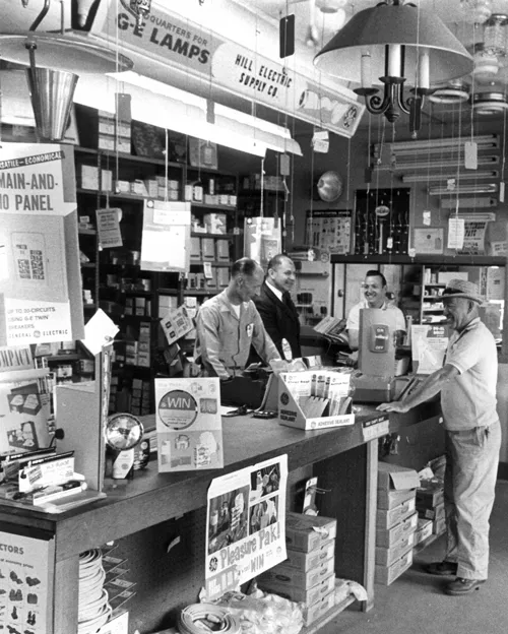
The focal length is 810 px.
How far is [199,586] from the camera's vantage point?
365cm

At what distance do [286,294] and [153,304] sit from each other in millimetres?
2231

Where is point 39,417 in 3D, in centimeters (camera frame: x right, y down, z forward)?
(-70, 33, 262)

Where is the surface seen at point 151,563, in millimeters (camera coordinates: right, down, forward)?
(-422, 1018, 3326)

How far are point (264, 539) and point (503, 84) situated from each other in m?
6.30

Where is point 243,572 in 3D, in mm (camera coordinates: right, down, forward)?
(-43, 1026, 3234)

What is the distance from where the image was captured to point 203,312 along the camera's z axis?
589cm

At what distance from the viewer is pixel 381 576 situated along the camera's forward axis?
4582mm

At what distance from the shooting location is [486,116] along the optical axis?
10180 mm

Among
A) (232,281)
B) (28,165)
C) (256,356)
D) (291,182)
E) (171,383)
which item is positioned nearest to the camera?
(28,165)

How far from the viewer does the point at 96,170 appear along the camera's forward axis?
8062 millimetres

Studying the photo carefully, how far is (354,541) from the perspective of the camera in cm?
438

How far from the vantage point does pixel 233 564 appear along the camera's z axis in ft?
10.4

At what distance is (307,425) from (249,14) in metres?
3.49

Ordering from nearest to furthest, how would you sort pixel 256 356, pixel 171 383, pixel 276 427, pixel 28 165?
1. pixel 28 165
2. pixel 171 383
3. pixel 276 427
4. pixel 256 356

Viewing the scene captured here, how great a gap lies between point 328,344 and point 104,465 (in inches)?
214

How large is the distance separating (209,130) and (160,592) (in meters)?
3.85

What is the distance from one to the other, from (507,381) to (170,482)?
4890 mm

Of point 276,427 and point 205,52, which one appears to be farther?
point 205,52

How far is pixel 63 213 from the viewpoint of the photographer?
2.24 metres

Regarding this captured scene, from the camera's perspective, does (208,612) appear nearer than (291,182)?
Yes

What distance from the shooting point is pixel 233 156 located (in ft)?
39.0

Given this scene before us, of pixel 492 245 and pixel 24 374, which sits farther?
pixel 492 245
